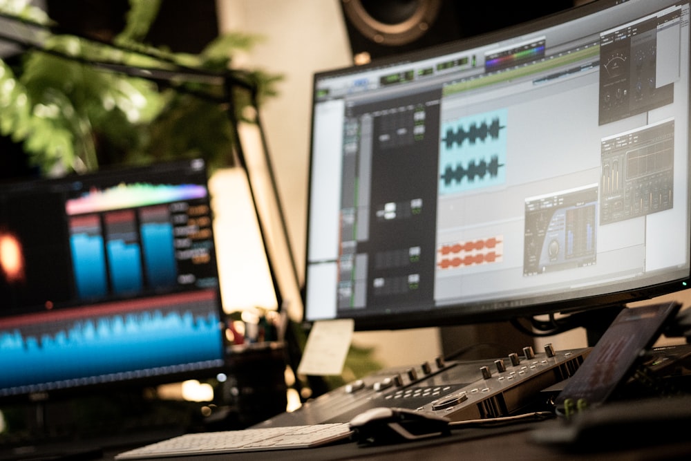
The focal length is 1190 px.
The camera is separated from the midi controller by 4.4 feet.
In the real scene, the midi controller at (444, 388) and the sticky note at (327, 347) are separated by 0.9 feet, point to point.
The distance from the camera to the computer mouse is 3.9 feet.
Seen from the camera, the spot at pixel (61, 186) lies at a depth of 6.1 feet.
Comparing the spot at pixel (161, 179) with the sticky note, the object at greater depth is the spot at pixel (161, 179).
The distance from the spot at pixel (246, 381) to the computer mouse at (396, 426) is 1.7 feet.
Measured point to point, the spot at pixel (61, 186) and the spot at pixel (161, 179) are 0.5 feet apart.
The z-distance from the camera to the spot at pixel (246, 381) is 5.4 feet.
